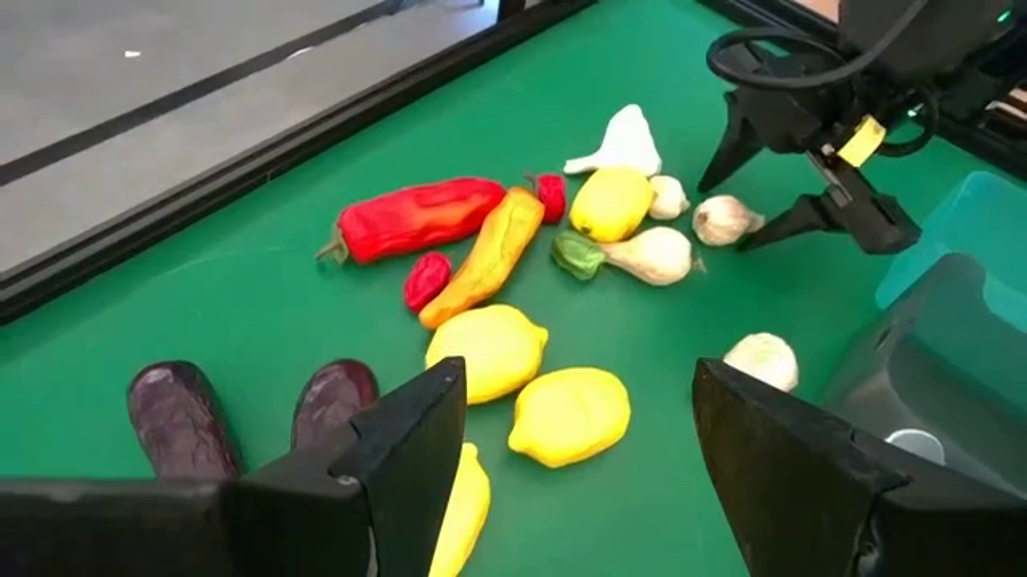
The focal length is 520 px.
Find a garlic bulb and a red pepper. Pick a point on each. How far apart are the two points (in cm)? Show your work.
Garlic bulb: at (722, 221), depth ~ 38.2 cm
Red pepper: at (422, 217), depth ~ 33.4 cm
Gap across the image ~ 21.2 cm
Depth gap = 38.2 - 33.4 = 4.8 cm
Total distance = sqrt(gap across the image**2 + depth gap**2) = sqrt(21.2**2 + 4.8**2) = 21.7 cm
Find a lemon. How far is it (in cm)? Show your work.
Location: (572, 411)
Opposite edges: (510, 432), (627, 399)
Size in the image = sqrt((627 - 510)**2 + (432 - 399)**2) = 122 px
Actual size ~ 6.5 cm
Distance = focal length * actual size / size in the image = 520 * 6.5 / 122 = 27.7 cm
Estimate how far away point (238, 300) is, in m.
0.32
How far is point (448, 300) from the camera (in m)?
0.31
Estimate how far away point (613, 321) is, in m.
0.35
